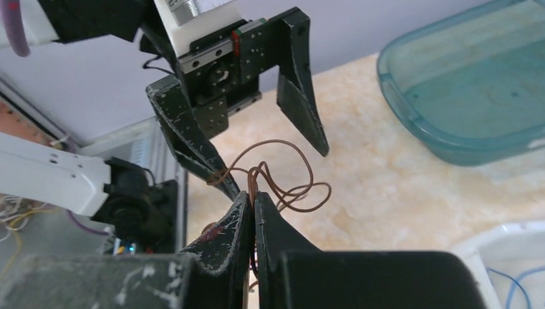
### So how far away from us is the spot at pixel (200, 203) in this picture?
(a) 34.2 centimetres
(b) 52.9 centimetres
b

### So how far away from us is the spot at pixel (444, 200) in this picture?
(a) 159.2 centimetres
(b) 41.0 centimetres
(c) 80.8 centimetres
b

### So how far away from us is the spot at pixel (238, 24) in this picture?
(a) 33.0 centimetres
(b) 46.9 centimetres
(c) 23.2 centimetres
c

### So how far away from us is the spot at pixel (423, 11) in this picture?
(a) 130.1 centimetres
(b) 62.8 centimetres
b

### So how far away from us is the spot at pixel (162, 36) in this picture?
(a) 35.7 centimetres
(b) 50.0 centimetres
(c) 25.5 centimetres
c

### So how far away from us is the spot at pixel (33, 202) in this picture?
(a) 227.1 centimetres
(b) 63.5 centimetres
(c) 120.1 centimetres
b

